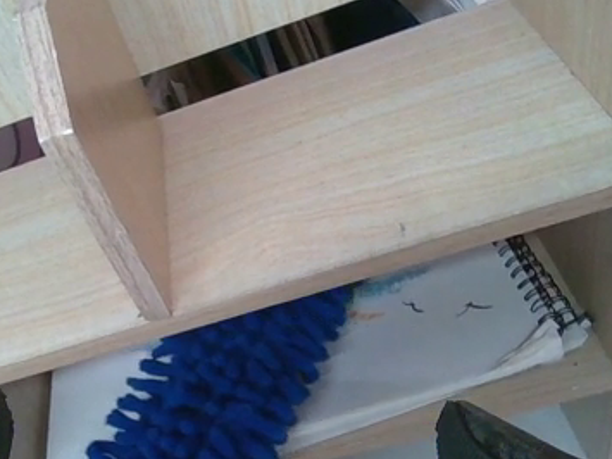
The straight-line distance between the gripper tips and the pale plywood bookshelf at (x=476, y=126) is 19.2 centimeters.
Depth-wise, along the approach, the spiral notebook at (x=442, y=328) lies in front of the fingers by 14.7 centimeters.
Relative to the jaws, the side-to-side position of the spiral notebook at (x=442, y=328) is 11.0 centimeters to the right.
